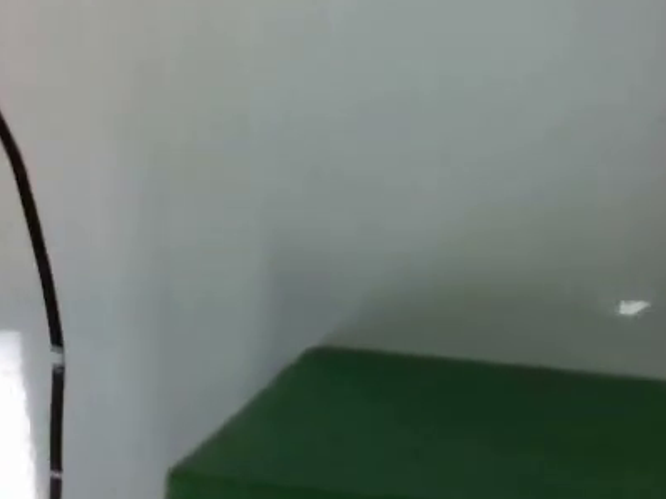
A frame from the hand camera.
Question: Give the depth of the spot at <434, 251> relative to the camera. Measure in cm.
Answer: 13.3 centimetres

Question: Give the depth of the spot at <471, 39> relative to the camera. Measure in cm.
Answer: 12.9 centimetres

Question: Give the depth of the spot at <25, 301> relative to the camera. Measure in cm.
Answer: 14.9 centimetres

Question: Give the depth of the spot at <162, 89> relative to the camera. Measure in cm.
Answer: 14.1 centimetres

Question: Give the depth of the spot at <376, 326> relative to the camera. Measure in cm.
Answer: 13.6 centimetres

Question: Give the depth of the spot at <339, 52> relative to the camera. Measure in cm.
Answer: 13.4 centimetres

